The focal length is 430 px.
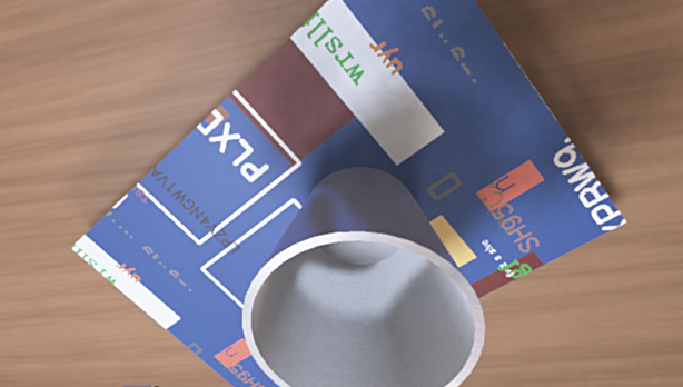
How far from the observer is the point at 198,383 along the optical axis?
1.006 feet

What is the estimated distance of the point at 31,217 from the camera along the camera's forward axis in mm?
251

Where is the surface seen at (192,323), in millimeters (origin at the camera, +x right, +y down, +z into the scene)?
(-92, 80, 256)

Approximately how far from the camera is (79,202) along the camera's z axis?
0.803 feet

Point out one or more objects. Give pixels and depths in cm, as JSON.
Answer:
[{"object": "book", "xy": [330, 111], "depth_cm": 19.7}, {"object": "cup", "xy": [363, 303], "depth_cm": 20.5}]

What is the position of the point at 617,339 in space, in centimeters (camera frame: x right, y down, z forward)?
(15.9, 8.5, 26.9)

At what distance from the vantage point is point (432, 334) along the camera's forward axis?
173 millimetres

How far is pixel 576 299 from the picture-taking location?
0.26 metres

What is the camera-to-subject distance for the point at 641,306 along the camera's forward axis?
25.8 cm

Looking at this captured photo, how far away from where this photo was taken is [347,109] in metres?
0.20

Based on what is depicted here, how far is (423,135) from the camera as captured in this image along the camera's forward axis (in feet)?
0.66

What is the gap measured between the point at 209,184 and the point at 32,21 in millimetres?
120
